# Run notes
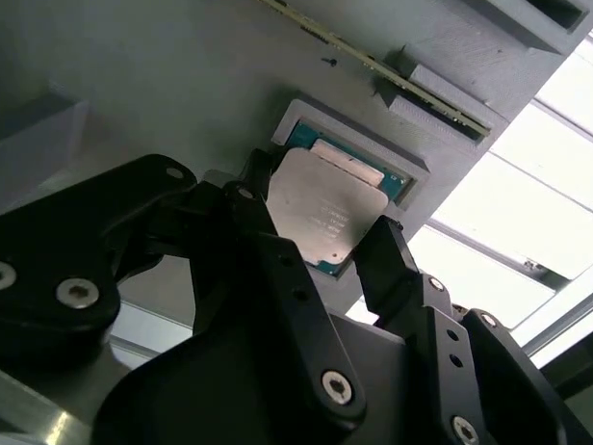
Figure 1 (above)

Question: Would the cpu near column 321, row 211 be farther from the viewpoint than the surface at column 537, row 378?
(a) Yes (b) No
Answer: a

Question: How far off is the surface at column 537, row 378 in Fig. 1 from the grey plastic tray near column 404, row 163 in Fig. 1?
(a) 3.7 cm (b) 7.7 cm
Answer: b

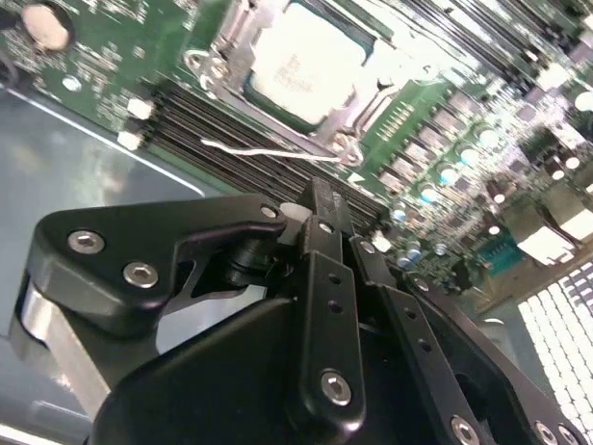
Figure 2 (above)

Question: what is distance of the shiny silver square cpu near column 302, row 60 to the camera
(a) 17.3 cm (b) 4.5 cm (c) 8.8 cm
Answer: a

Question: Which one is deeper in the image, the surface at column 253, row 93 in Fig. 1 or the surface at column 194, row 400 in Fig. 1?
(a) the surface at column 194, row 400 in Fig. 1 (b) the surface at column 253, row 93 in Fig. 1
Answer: b

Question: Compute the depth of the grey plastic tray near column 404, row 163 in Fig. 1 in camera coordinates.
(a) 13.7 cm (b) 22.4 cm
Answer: a

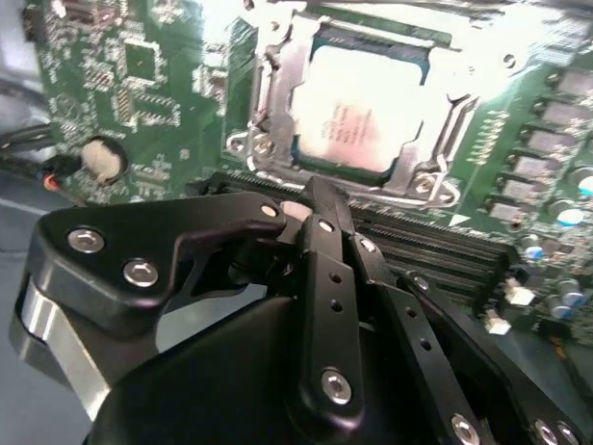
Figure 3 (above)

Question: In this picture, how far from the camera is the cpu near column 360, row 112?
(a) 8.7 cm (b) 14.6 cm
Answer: b

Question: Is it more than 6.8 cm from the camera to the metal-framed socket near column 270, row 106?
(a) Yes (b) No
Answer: a

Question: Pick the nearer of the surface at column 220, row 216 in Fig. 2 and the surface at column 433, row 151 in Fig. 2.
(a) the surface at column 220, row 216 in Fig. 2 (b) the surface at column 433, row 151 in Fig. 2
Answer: a

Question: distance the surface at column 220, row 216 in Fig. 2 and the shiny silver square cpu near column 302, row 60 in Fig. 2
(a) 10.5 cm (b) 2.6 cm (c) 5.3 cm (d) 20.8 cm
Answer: a

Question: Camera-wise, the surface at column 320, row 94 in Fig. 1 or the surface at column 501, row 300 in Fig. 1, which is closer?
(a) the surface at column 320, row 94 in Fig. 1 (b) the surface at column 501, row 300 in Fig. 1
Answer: a

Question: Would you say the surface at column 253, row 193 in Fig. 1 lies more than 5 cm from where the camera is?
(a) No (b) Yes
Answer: b

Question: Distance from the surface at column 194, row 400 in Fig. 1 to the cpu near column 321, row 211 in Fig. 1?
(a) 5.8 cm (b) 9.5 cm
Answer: b

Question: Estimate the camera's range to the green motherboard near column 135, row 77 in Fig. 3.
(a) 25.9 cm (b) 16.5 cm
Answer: b

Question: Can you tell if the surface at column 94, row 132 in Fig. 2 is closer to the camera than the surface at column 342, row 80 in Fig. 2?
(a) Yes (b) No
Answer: b

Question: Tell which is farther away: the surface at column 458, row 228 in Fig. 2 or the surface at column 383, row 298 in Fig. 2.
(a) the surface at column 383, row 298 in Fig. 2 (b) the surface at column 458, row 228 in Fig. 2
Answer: b

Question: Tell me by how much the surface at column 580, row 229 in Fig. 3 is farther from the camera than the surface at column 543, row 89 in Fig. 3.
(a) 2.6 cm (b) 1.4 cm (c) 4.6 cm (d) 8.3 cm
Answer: a

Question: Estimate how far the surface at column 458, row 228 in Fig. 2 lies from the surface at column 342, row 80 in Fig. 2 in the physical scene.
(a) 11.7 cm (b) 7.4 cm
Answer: a

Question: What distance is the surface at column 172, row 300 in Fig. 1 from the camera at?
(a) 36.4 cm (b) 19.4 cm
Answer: b

